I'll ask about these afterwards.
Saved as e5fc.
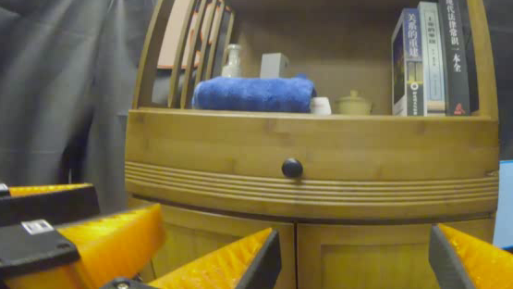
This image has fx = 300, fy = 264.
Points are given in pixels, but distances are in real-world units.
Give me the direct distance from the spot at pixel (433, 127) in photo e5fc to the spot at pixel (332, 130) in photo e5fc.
4.9 in
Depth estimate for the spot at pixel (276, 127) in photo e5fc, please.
14.2 in
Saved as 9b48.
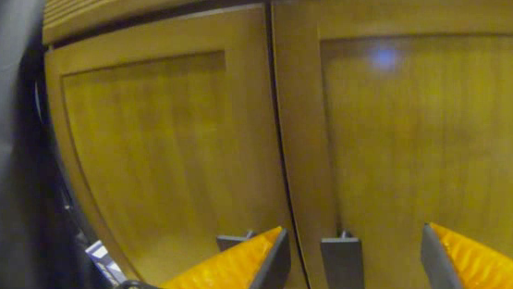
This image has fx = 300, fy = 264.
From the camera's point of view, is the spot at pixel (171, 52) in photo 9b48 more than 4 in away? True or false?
true
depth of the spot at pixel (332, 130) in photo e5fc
13.4 in
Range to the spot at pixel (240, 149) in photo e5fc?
14.7 in
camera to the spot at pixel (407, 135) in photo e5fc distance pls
12.5 in
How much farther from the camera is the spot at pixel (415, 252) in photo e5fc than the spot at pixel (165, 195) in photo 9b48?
2.3 in
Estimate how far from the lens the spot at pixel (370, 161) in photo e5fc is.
13.0 in
